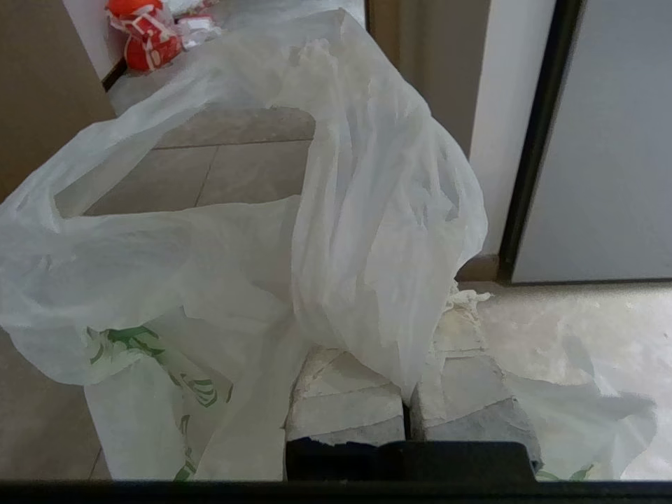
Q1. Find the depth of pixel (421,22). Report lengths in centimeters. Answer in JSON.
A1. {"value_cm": 121.7}

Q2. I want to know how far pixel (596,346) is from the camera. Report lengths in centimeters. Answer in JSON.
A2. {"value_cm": 90.6}

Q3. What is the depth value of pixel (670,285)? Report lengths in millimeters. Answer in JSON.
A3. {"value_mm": 996}

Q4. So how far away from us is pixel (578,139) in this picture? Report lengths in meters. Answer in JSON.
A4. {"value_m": 0.752}

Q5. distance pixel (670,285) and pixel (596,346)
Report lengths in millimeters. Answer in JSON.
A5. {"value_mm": 267}

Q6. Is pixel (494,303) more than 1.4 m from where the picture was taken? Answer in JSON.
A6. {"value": false}

